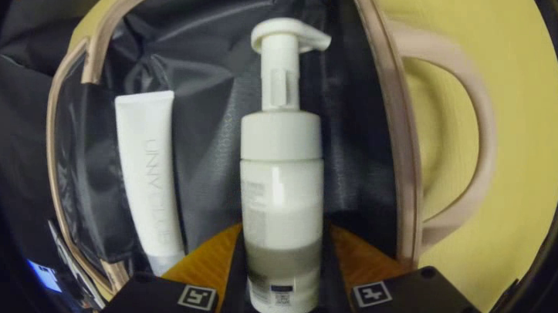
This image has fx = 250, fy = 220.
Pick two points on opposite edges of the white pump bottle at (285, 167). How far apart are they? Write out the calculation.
Actual span: about 3.8 cm
Edges: (240, 166), (323, 169)
Apparent span = sqrt((323 - 240)^2 + (169 - 166)^2) = 83 px
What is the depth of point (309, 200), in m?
0.104
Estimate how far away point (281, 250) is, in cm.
9.9
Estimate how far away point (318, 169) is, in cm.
10.9
